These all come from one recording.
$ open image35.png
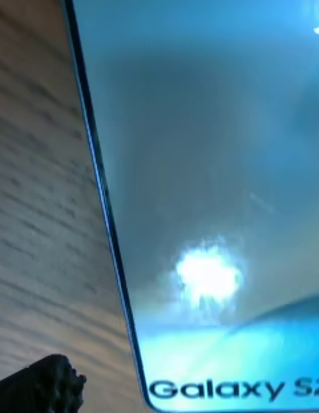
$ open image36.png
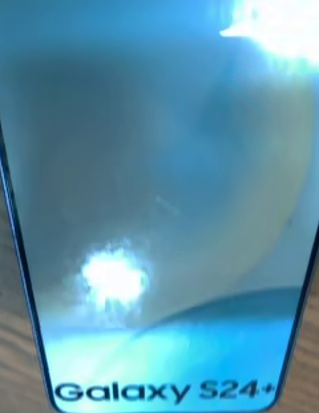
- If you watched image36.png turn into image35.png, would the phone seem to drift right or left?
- right
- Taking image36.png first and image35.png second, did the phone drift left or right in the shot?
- right
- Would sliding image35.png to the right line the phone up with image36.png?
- no
